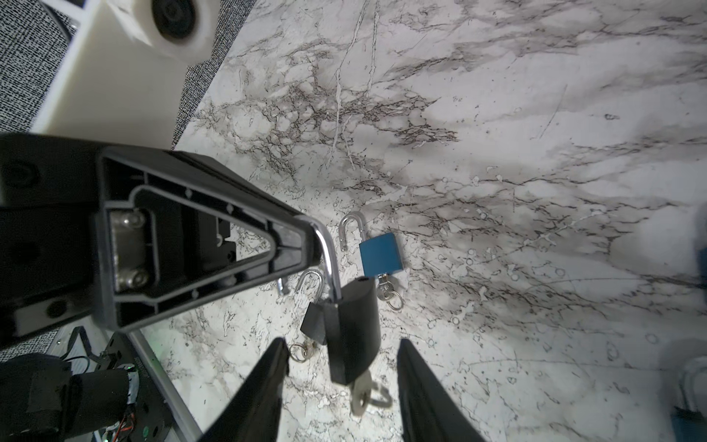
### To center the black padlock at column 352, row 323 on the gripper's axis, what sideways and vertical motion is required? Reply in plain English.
For the TCP to aim directly at the black padlock at column 352, row 323, the required in-plane correction is 0.4 cm right and 1.7 cm up.

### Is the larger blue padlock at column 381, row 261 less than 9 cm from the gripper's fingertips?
No

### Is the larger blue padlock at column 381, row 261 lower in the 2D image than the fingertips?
No.

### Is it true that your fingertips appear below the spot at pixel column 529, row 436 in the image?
No.

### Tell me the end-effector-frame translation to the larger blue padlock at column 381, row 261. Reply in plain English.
The fingertips will meet the larger blue padlock at column 381, row 261 after a gripper-frame move of 3.8 cm right, 5.6 cm down and 12.5 cm forward.

